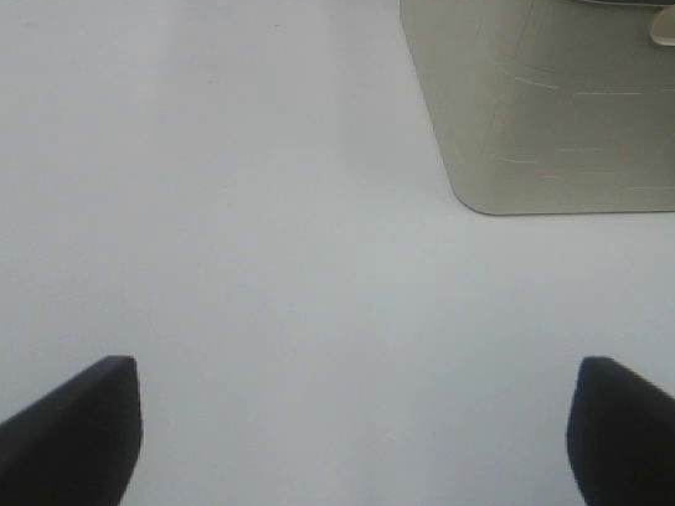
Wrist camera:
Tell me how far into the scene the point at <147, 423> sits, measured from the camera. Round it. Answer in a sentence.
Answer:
The distance from the camera to the point at <147, 423> is 36 centimeters.
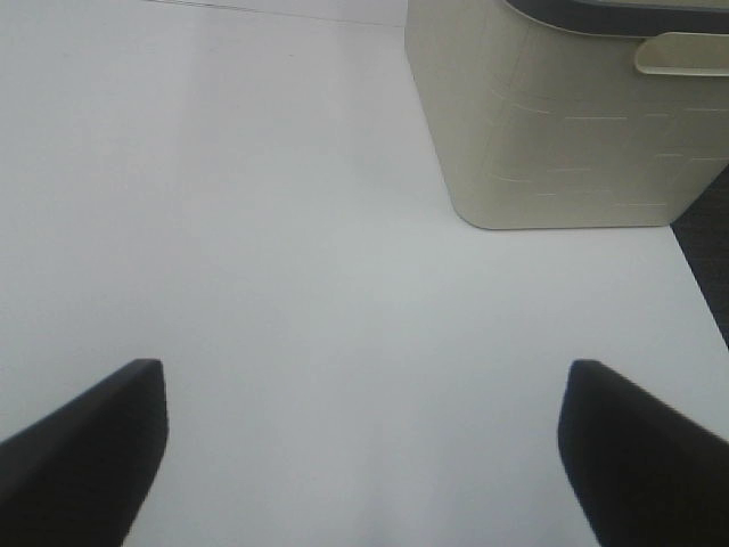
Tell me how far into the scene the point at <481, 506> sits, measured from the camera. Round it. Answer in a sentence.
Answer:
The distance from the camera to the point at <481, 506> is 33 centimeters.
